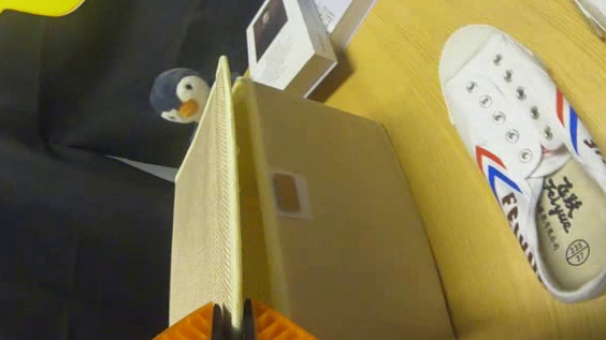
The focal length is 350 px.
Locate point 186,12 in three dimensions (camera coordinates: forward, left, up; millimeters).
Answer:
(744, 266, 445)

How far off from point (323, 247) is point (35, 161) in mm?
1072

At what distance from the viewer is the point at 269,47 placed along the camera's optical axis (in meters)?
0.54

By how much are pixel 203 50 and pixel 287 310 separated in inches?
33.08

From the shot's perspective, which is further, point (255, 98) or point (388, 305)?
point (255, 98)

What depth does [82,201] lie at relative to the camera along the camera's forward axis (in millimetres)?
915

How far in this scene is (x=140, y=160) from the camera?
3.750 ft

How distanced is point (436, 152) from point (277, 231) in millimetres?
191

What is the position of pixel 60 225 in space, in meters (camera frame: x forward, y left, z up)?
(0.835, 0.691, -0.193)

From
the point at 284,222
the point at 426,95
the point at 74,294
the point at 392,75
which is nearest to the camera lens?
the point at 284,222

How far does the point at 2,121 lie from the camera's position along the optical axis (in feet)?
2.83

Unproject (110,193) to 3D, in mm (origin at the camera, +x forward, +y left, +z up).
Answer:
(982, 597, -88)

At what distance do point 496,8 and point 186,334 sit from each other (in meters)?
0.36

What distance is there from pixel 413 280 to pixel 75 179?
3.429ft

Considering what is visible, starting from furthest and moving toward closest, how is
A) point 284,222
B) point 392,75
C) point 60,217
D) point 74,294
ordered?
point 60,217, point 74,294, point 392,75, point 284,222

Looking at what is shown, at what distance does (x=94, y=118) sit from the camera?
0.95 m

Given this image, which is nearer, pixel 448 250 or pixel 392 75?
pixel 448 250

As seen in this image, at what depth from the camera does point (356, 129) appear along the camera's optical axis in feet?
1.09

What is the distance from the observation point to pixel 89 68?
808 mm

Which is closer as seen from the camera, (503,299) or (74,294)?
(503,299)

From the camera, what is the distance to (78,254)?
827 millimetres

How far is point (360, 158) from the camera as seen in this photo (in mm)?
307

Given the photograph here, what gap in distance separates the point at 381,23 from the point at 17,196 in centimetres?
105.8
